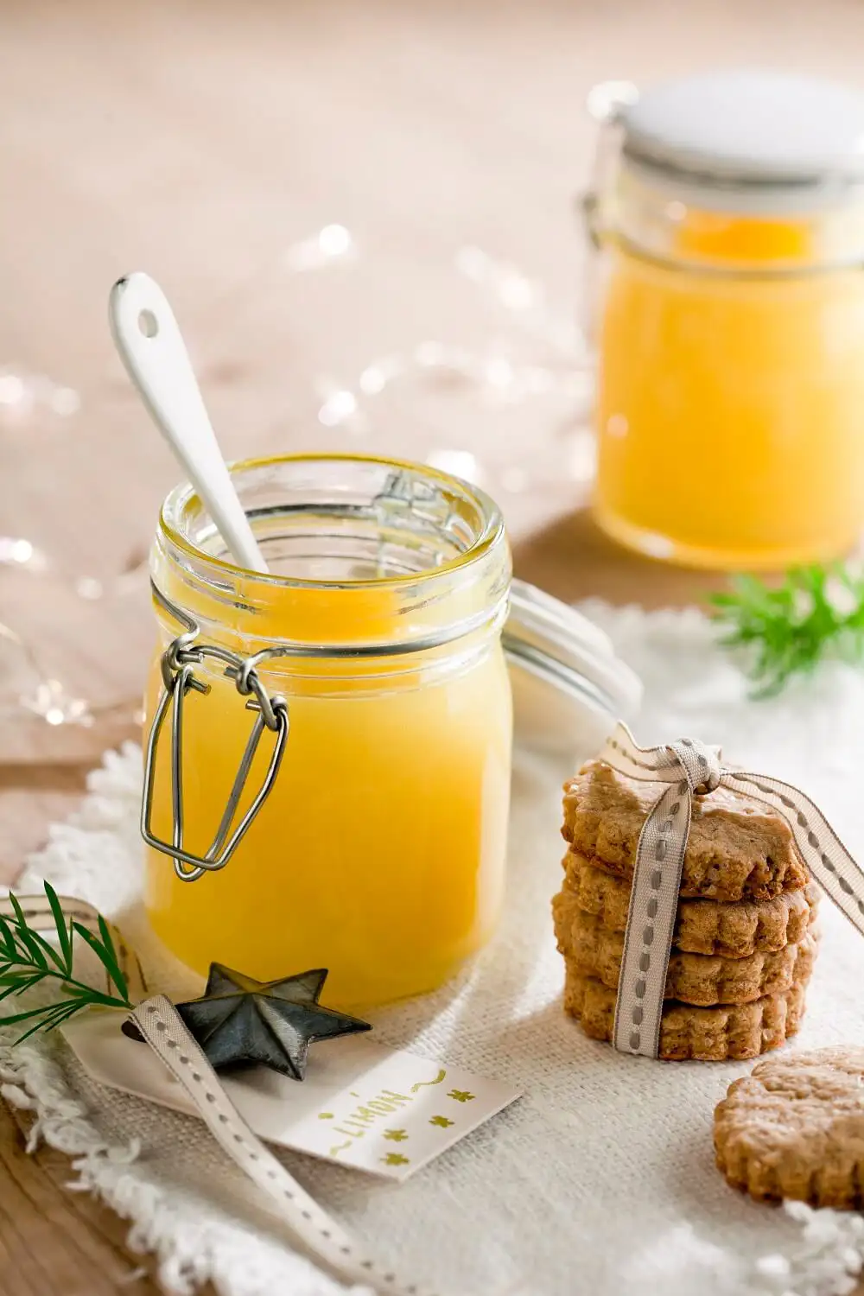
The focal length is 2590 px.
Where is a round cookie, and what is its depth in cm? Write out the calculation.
Location: (682, 967)
Edges: (557, 938), (809, 977)
Apparent size = √((809 - 557)² + (977 - 938)²) = 255 px
True size ≈ 5.8 cm
Depth = focal length × true size / apparent size = 2590 × 5.8 / 255 = 58.9 cm
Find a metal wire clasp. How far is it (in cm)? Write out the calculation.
Location: (175, 700)
Edges: (193, 881), (219, 648)
Apparent size = √((219 - 193)² + (881 - 648)²) = 234 px
True size ≈ 5.3 cm
Depth = focal length × true size / apparent size = 2590 × 5.3 / 234 = 58.7 cm
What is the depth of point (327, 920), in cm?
60.4
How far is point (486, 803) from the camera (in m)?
0.620
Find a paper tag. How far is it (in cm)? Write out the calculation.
Location: (319, 1107)
Edges: (78, 1057), (493, 1114)
Apparent size = √((493 - 78)² + (1114 - 1057)²) = 419 px
True size ≈ 9.4 cm
Depth = focal length × true size / apparent size = 2590 × 9.4 / 419 = 58.1 cm
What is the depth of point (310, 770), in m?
0.591
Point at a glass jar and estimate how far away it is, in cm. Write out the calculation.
Location: (333, 728)
Edges: (329, 997), (341, 456)
Apparent size = √((341 - 329)² + (997 - 456)²) = 541 px
True size ≈ 12.6 cm
Depth = focal length × true size / apparent size = 2590 × 12.6 / 541 = 60.3 cm
